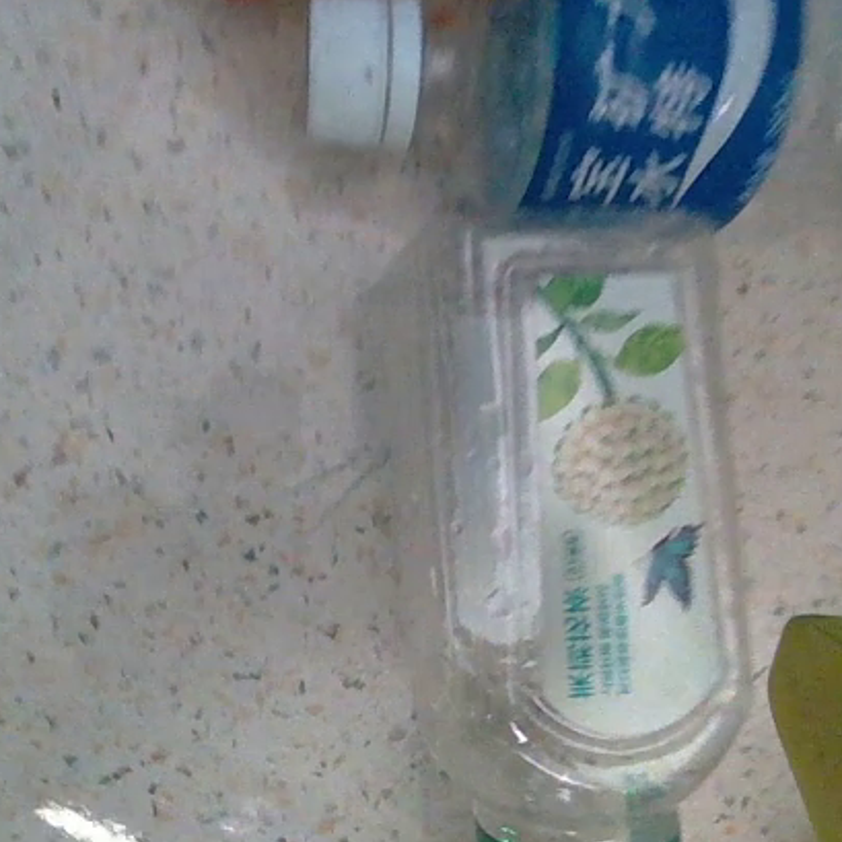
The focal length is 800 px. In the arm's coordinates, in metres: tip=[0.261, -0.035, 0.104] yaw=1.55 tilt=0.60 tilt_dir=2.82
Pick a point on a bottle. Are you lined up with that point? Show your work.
Bottle: pixel (649, 56)
Spot straight below the gripper: (298, 548)
Error right in the image ≈ 0.055 m
Error up in the image ≈ 0.091 m
Image right, in the arm's axes = (cos(yaw), sin(yaw)) = (cos(1.55), sin(1.55)) = (0.021, 1.000)
Image up, in the arm's axes = (-sin(yaw), cos(yaw)) = (-1.000, 0.021)
Move = error right × image right + error up × image up = 0.055 × (0.021, 1.000) + 0.091 × (-1.000, 0.021) = (-0.090, 0.057) m
Goal = tip + move = (0.261, -0.035) + (-0.090, 0.057) = (0.171, 0.022) m
Distance to move = √((-0.090)² + 0.057²) = 0.107 m
Lined up (within 0.02 m)? 0.107 ≥ 0.02, so no
